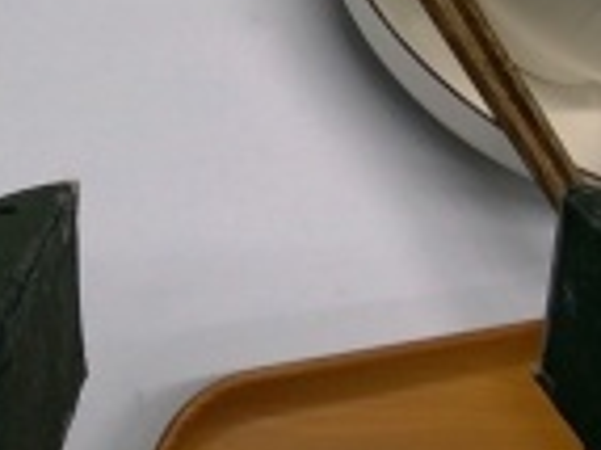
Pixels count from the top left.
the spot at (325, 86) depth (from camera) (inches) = 11.0
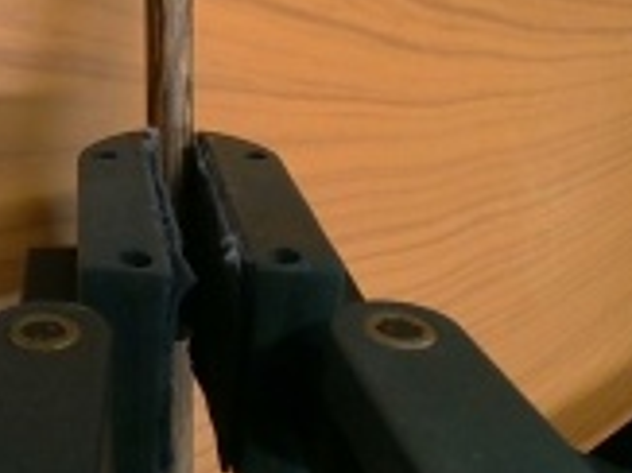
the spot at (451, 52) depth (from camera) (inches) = 7.3
